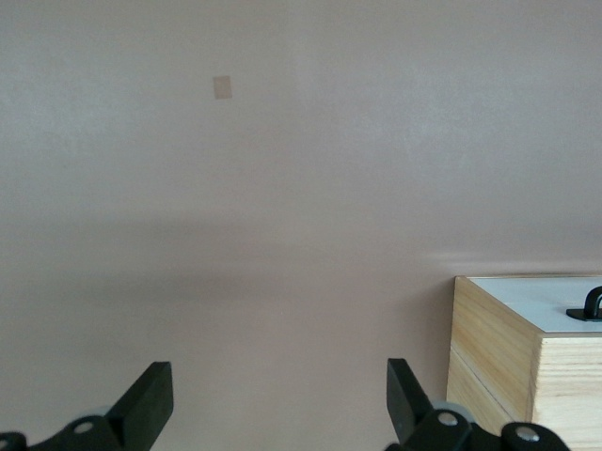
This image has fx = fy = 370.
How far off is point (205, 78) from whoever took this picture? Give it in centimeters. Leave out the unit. 49.9
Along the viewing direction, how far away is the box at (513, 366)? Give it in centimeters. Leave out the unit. 40.7
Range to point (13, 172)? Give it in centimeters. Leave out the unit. 51.9
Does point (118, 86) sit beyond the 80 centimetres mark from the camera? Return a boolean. False
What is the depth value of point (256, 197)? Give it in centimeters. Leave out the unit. 53.0
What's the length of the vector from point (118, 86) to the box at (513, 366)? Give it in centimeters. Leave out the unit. 61.2
